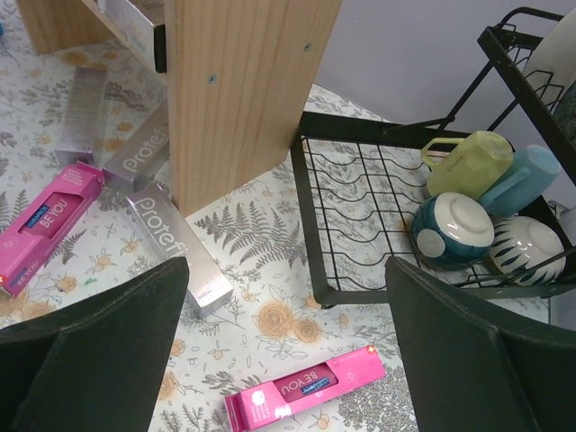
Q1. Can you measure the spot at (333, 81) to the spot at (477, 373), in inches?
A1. 27.3 in

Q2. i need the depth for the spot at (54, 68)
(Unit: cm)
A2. 55.4 cm

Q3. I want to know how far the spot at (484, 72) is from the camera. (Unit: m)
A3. 0.489 m

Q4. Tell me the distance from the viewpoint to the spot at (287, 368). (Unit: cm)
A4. 39.8 cm

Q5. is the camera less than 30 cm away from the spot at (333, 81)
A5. no

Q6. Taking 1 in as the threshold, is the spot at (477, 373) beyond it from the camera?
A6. yes

